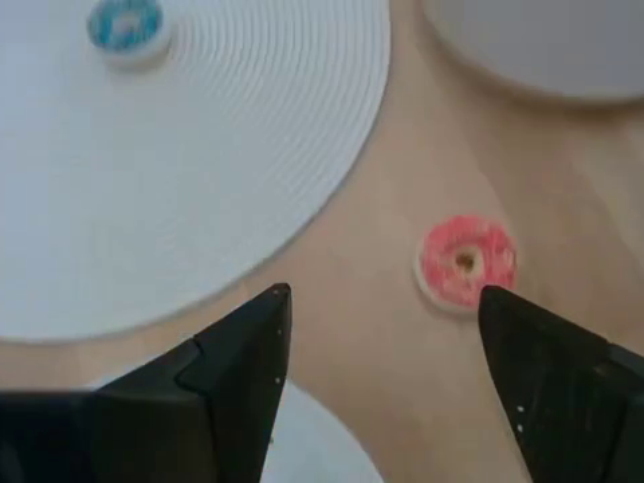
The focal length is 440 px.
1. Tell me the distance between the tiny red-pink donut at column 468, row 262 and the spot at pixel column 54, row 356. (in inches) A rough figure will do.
Looks like 9 inches.
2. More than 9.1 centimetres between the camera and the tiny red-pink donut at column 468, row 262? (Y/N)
Y
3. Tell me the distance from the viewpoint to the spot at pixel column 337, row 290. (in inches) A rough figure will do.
Roughly 9 inches.
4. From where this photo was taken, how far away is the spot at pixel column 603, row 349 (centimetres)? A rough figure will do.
7 centimetres, roughly.
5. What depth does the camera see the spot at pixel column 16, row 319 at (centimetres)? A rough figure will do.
24 centimetres from the camera.
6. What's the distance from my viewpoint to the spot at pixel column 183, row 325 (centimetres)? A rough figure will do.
Approximately 23 centimetres.
